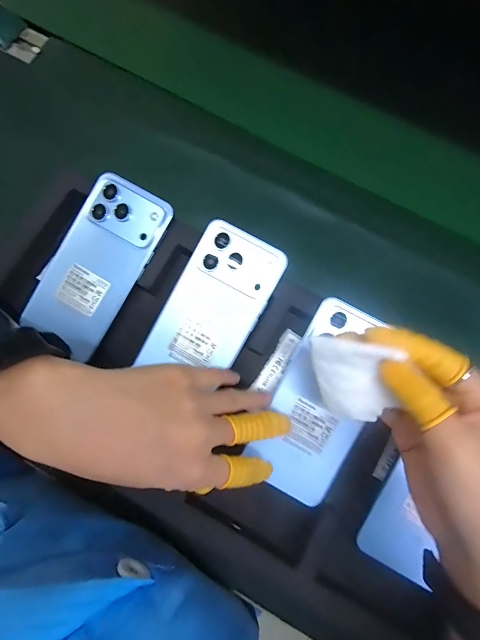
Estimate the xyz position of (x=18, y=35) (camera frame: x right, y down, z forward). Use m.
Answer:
(-0.258, -0.331, 0.380)

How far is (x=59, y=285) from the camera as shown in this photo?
294mm

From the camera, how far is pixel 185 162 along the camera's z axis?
0.36 m

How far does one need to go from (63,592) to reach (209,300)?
202 mm

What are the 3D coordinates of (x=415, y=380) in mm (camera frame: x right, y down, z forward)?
(94, 32, 175)

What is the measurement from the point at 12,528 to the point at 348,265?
0.33 m

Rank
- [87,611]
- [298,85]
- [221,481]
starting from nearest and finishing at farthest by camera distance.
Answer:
[87,611], [221,481], [298,85]

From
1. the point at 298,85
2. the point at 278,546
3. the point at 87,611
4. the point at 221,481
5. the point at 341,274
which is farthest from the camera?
the point at 298,85

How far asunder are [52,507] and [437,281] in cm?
37.3

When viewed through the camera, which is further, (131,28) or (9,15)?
(131,28)

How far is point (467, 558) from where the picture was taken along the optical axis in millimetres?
164

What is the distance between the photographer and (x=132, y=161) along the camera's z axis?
37.4 centimetres

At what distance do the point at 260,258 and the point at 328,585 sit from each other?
0.867 feet

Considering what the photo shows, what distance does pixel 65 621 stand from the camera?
0.14m

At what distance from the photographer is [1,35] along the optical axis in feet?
1.23

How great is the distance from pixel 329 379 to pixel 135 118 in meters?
0.34

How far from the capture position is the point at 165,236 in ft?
0.96

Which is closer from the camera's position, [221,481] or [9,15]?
[221,481]

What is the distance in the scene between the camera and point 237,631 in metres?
0.22

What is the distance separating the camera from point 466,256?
1.077ft

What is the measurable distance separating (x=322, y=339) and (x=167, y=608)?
0.18 metres

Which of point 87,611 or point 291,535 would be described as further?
point 291,535

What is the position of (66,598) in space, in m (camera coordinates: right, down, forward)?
(-0.078, 0.125, 0.147)
